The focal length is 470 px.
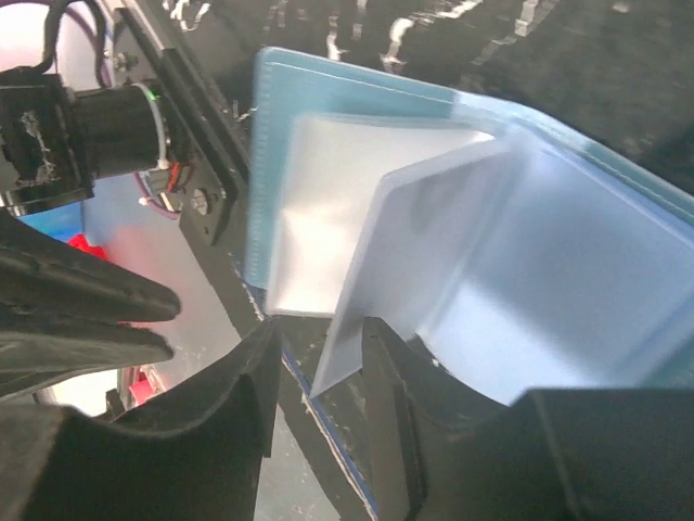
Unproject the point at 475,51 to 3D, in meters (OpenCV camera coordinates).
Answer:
(0.040, -0.066, 0.150)

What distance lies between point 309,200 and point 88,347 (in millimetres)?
83

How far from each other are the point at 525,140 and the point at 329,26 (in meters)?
0.10

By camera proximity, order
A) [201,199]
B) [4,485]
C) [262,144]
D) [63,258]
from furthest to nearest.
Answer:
[201,199] → [262,144] → [63,258] → [4,485]

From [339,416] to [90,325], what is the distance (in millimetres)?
208

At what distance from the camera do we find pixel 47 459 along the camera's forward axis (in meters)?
0.03

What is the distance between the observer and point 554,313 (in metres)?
0.15

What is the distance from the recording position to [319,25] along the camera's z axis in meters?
0.20

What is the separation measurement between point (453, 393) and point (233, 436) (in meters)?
0.04

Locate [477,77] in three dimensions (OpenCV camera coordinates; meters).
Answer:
(0.041, -0.058, 0.151)

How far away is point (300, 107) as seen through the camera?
14.6 cm

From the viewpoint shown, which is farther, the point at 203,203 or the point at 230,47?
the point at 203,203

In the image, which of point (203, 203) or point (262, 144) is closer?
point (262, 144)

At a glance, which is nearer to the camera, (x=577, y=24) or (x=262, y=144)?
(x=577, y=24)

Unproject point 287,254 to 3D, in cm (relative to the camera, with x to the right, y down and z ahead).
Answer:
(-2.3, -0.2, 18.0)

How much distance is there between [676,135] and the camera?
11.6 cm

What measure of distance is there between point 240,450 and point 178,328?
1.523 ft

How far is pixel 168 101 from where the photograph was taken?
0.33m

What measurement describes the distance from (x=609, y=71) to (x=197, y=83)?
255mm

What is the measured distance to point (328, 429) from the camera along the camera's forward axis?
0.31m

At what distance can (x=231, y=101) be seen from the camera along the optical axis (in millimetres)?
277

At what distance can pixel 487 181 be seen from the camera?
141 mm

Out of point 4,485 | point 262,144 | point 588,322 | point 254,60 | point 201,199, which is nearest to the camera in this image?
point 4,485
